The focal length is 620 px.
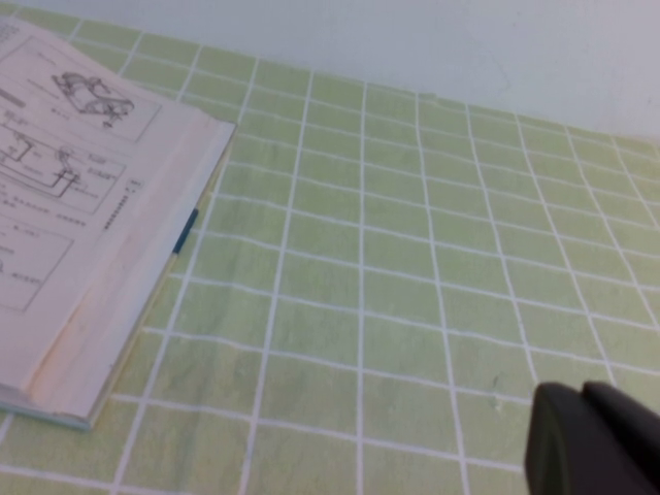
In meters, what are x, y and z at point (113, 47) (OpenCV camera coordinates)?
(-0.169, -0.168, 0.498)

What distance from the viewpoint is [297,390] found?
295 millimetres

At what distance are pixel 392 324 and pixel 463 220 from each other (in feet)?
0.42

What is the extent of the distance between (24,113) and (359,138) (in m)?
0.23

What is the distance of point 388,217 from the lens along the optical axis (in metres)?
0.42

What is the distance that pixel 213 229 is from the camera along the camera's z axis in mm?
366

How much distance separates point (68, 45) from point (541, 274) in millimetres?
357

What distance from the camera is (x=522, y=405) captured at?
322mm

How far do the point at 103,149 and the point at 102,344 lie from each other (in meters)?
0.15

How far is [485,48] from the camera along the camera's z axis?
21.28 inches

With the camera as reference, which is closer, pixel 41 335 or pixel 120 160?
pixel 41 335

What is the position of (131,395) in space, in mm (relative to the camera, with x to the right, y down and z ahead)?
(-85, 58, 272)

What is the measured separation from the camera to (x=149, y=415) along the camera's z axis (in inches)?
10.52

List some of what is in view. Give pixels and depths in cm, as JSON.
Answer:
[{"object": "page", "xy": [73, 197], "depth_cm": 34.4}]

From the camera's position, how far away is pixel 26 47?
0.41m

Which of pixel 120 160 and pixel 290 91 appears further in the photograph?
pixel 290 91

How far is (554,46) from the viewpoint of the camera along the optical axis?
1.766 feet

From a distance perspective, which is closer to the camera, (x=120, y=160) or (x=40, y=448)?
(x=40, y=448)
